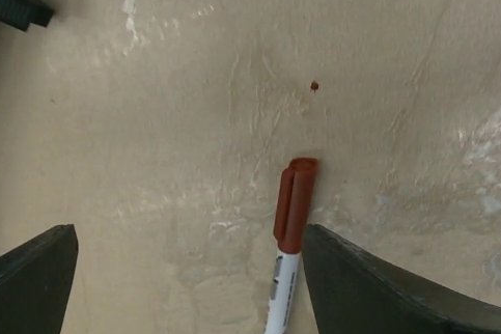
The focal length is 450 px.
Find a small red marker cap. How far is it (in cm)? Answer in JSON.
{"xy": [302, 171], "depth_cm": 18.2}
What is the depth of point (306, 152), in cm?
18.6
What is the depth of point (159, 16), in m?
0.188
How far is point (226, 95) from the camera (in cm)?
19.0
